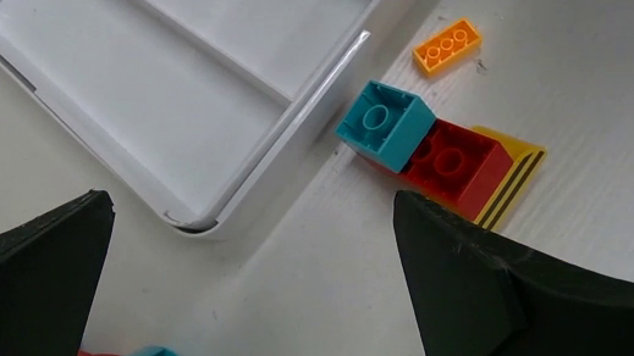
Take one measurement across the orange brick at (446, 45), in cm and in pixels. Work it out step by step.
Actual span ~ 1.8 cm
Edges: (438, 33), (456, 62)
Span in the image = sqrt((456 - 438)**2 + (62 - 33)**2) = 34 px
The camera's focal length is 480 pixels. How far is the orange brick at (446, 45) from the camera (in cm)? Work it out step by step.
Distance from the camera = focal length * actual span / span in the image = 480 * 1.8 / 34 = 25.4 cm
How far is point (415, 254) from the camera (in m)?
0.129
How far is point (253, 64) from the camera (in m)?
0.279
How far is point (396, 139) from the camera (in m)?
0.206
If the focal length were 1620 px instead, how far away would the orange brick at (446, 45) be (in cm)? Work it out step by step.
Distance from the camera = focal length * actual span / span in the image = 1620 * 1.8 / 34 = 85.8 cm
